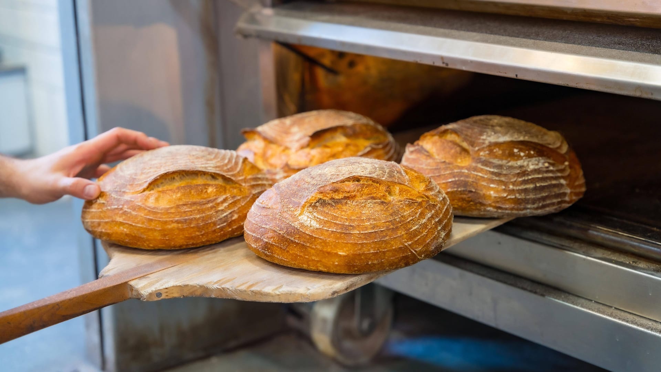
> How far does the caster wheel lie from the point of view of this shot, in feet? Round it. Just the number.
4
